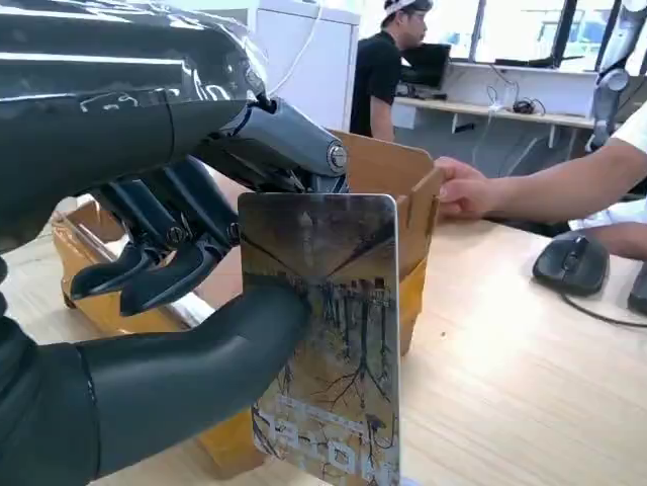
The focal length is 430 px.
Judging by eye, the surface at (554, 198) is 24 in from the camera.
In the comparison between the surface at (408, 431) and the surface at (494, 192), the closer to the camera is the surface at (408, 431).
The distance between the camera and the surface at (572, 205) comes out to 25 in.
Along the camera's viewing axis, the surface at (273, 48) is 20 in out.
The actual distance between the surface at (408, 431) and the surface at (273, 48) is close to 18 in.
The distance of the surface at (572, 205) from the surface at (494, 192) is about 6 in.
